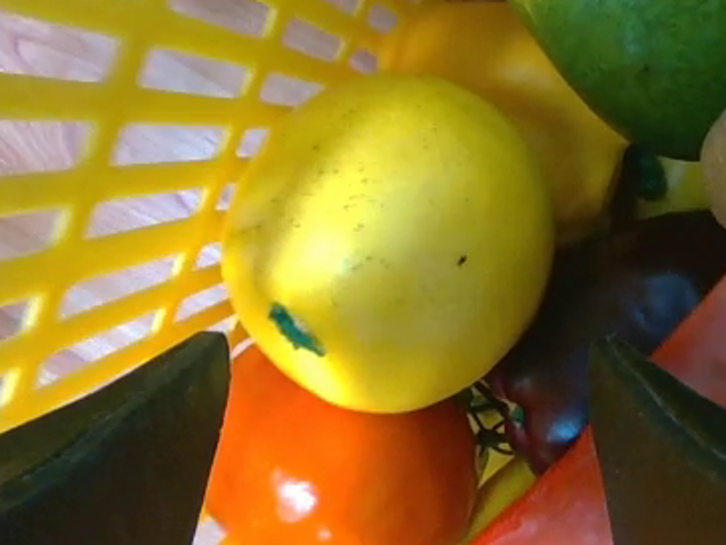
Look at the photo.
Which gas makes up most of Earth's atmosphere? Nitrogen
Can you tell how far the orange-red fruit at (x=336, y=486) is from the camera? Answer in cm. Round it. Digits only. 20
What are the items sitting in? They are in a yellow plastic basket with slotted sides.
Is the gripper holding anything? No, its two dark fingers are open and don't appear to be gripping anything.
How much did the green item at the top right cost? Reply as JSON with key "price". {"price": "can't tell from the photo"}
